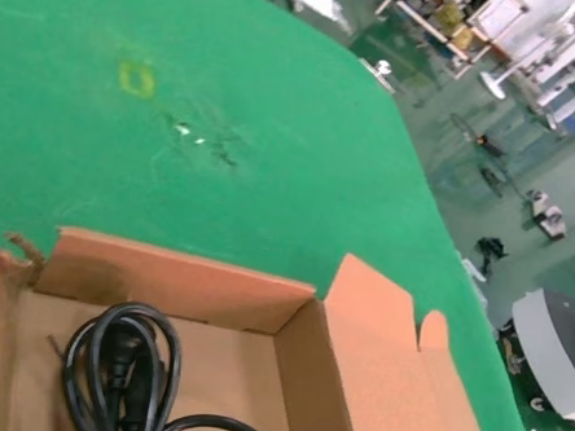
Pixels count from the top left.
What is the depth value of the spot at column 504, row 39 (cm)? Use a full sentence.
The distance from the camera to the spot at column 504, row 39 is 520.7 centimetres.
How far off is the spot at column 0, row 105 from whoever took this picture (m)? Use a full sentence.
The distance from the camera to the spot at column 0, row 105 is 0.347 metres.
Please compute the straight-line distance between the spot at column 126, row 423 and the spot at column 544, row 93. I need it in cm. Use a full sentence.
The segment joining the spot at column 126, row 423 and the spot at column 544, row 93 has a length of 610.6 centimetres.
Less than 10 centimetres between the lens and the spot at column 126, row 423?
No.
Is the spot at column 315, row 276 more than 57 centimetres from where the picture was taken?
No.
